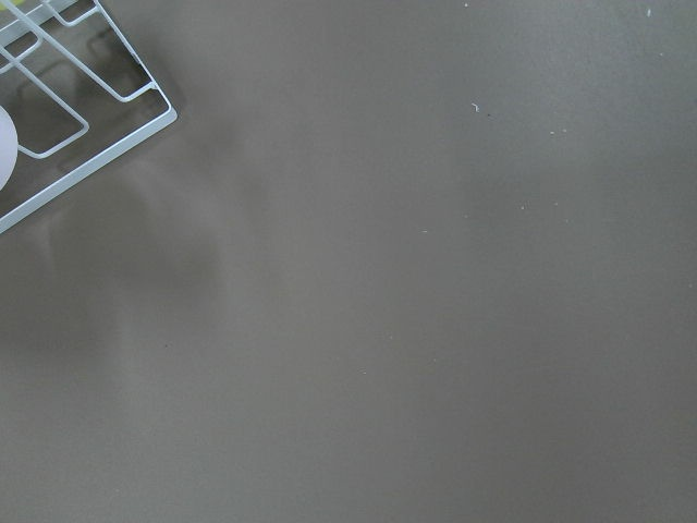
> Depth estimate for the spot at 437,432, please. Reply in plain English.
I'd say 13.8 inches.
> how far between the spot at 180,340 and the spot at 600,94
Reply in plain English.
approx 14.5 inches
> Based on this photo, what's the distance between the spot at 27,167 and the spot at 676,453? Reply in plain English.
The distance is about 20.2 inches.
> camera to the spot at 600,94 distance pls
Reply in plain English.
I'd say 15.5 inches.
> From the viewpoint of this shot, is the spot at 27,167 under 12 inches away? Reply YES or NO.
NO.
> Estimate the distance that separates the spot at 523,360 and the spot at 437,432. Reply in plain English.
Estimated: 3.1 inches.
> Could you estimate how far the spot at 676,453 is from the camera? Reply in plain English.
Approximately 13.8 inches.
